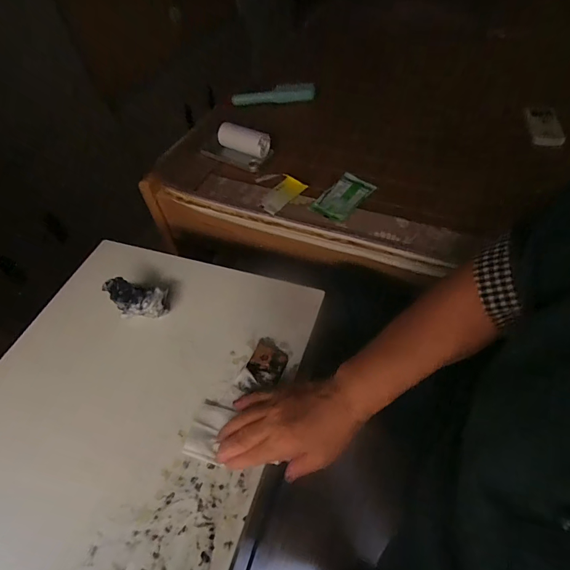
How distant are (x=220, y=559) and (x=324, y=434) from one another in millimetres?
153

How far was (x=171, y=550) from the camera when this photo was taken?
0.36m

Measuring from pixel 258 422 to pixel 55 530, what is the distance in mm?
231

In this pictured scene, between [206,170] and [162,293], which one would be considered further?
[206,170]

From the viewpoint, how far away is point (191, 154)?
72.5cm

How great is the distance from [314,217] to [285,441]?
37.3cm

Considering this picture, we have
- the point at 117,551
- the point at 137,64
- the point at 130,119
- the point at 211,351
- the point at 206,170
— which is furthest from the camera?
the point at 130,119

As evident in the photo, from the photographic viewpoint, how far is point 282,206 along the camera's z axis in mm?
634

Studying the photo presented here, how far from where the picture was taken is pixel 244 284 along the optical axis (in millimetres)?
546

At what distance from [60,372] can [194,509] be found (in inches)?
12.08

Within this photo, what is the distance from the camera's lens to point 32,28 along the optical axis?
689mm

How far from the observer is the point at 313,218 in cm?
61.4

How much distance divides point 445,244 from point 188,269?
1.293ft

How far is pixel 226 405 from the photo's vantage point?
436mm

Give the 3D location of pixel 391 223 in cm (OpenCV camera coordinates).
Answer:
(17.1, -9.9, 59.1)

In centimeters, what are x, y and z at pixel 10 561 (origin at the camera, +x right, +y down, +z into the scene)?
(-26.5, 26.7, 35.6)

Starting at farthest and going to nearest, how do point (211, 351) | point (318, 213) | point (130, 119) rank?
point (130, 119) → point (318, 213) → point (211, 351)

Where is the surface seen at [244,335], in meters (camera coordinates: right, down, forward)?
(-0.055, 0.068, 0.497)

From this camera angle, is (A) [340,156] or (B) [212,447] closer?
(B) [212,447]

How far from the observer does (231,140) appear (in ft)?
2.34

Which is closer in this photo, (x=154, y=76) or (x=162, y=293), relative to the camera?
(x=162, y=293)

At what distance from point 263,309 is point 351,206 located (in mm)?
238

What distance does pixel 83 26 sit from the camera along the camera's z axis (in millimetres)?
699
